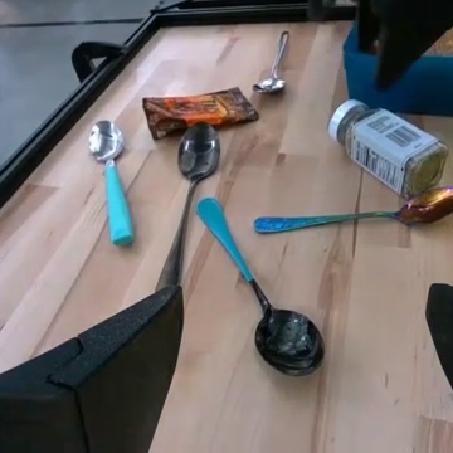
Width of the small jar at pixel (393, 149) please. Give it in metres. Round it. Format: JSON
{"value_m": 0.05}
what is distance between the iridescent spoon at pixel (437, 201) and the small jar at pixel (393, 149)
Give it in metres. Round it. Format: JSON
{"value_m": 0.06}
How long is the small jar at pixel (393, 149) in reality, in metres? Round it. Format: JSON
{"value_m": 0.11}
